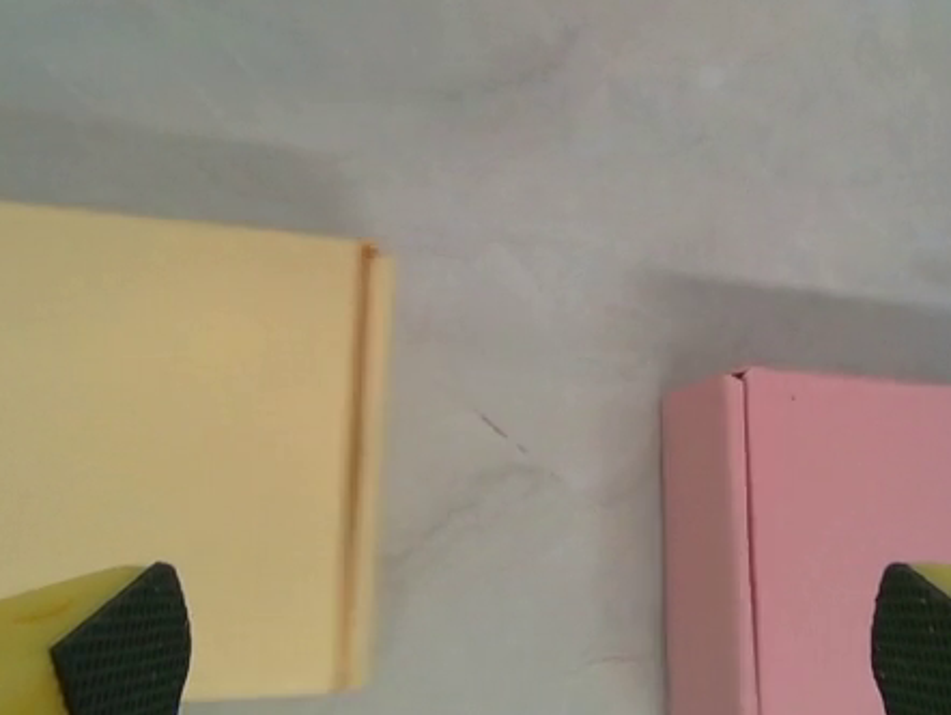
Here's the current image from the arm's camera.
Moving forward 5 cm along where it's aimed, does the hand stay short of the yellow box at (84, 442)?
A. No
B. Yes
B

You're trying to reach the yellow box at (84, 442). Move left or right?
A. right
B. left
B

